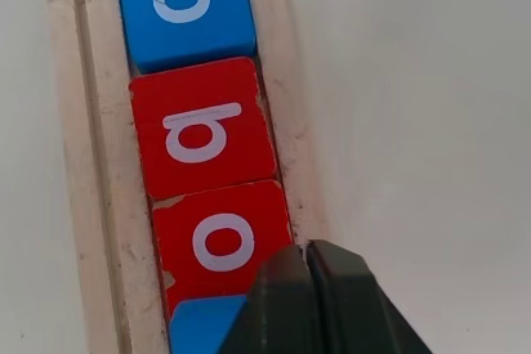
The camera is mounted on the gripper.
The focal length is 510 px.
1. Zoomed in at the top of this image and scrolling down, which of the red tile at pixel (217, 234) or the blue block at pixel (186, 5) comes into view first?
the blue block
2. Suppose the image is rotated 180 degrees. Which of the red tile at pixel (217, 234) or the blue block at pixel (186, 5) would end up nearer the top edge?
the red tile
